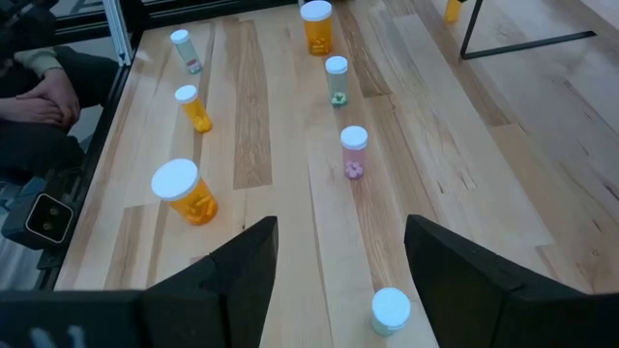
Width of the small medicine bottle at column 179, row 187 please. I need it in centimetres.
4.1 centimetres.
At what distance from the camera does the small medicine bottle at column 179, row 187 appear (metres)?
0.293 metres.
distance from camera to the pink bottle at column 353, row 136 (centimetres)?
31.0 centimetres.
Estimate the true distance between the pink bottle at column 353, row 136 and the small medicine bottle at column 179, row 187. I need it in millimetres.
173 millimetres.
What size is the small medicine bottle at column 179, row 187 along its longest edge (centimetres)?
7.4 centimetres.
